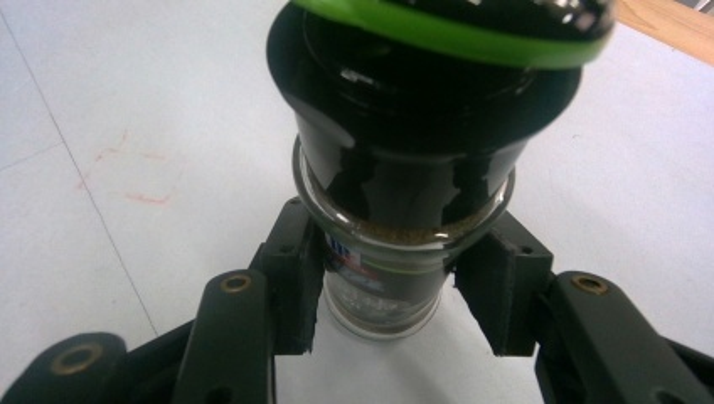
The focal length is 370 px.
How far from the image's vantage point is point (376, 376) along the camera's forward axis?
11.9 cm

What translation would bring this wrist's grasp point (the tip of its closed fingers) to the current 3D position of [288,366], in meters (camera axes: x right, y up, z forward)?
(-0.031, -0.048, 0.009)

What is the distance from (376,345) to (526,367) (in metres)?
0.050

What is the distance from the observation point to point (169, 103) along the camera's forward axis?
0.187 m

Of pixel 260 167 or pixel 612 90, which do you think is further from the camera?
pixel 612 90

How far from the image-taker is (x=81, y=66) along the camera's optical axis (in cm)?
20.3

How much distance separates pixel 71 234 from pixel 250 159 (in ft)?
0.253

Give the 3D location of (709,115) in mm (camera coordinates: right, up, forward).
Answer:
(175, 43, 180)

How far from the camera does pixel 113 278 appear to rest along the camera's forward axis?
5.41 inches

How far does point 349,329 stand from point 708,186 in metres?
0.167

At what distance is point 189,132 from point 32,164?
0.230 feet

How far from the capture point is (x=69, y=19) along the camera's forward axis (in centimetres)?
22.8

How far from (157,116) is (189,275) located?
0.091 metres

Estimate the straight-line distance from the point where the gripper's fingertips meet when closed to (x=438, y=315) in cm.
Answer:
4.3

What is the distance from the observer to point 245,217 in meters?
0.152

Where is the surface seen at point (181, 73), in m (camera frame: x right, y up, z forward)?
(-0.096, 0.071, 0.200)

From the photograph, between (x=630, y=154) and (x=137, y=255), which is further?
(x=630, y=154)

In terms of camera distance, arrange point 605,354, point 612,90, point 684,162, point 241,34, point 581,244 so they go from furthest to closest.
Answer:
1. point 241,34
2. point 612,90
3. point 684,162
4. point 581,244
5. point 605,354

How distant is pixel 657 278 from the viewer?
137mm

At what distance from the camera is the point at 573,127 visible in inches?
6.98

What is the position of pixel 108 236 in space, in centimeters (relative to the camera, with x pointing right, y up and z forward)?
(-10.0, -1.4, 14.7)

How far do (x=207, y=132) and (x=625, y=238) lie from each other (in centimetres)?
18.9

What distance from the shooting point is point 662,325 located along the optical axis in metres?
0.128

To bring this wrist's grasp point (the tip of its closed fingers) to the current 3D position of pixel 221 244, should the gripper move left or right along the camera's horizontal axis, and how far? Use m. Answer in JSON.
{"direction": "left", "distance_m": 0.062}

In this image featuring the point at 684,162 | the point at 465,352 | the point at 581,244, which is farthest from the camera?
the point at 684,162

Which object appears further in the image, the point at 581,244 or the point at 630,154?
the point at 630,154

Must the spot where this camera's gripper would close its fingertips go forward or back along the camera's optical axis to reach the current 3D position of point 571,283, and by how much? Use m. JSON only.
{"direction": "back", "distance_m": 0.047}
